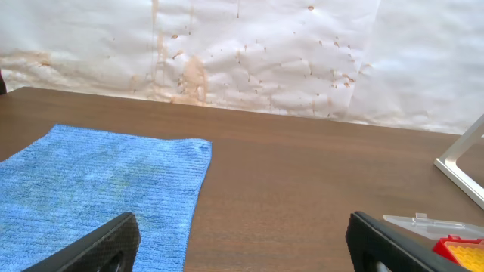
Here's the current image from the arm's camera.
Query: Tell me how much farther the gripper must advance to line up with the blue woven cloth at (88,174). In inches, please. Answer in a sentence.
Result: The forward distance from the fingertips along the tool axis to the blue woven cloth at (88,174) is 8.1 in.
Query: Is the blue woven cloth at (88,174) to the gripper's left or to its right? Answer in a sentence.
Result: With the gripper as reference, the blue woven cloth at (88,174) sits to the left.
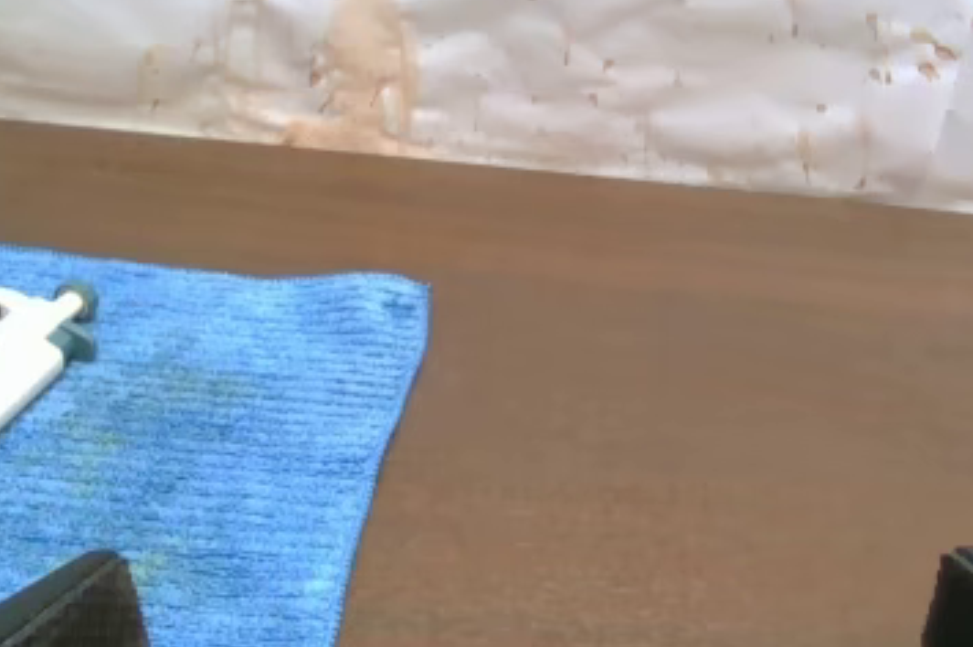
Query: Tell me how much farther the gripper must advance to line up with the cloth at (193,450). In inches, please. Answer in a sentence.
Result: The forward distance from the fingertips along the tool axis to the cloth at (193,450) is 7.8 in.
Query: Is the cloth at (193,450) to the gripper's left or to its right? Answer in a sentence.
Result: With the gripper as reference, the cloth at (193,450) sits to the left.
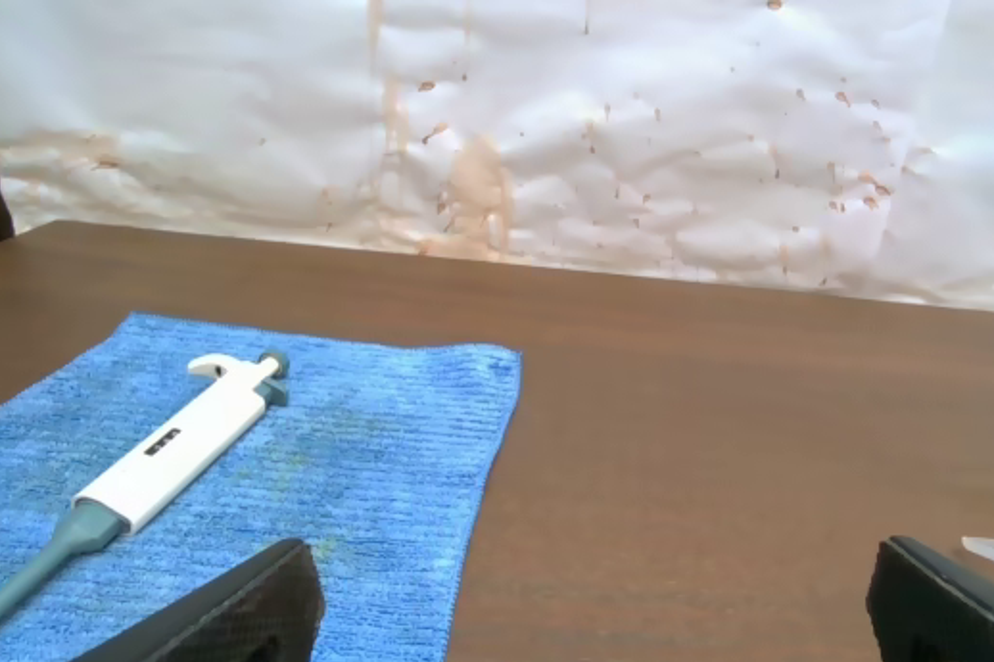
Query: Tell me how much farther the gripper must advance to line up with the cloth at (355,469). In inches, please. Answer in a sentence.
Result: The forward distance from the fingertips along the tool axis to the cloth at (355,469) is 7.8 in.
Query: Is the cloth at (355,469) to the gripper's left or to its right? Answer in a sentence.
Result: With the gripper as reference, the cloth at (355,469) sits to the left.
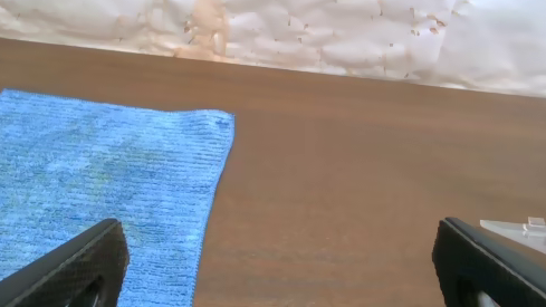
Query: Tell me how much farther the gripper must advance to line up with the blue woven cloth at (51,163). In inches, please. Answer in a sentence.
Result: The forward distance from the fingertips along the tool axis to the blue woven cloth at (51,163) is 8.1 in.
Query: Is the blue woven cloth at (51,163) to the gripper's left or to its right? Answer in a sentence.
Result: With the gripper as reference, the blue woven cloth at (51,163) sits to the left.
